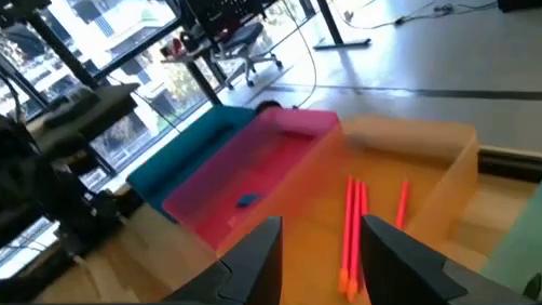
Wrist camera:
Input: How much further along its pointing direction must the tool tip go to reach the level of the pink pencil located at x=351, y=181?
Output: Roughly 13.6 inches.
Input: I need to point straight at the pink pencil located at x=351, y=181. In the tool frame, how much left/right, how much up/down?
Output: Move 2.8 inches to the right and 5.0 inches down.
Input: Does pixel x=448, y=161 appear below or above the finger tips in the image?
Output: Pixel x=448, y=161 appears above the finger tips in the image.
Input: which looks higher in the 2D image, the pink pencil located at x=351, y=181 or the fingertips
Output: In the 2D image, the pink pencil located at x=351, y=181 appears higher than the fingertips.
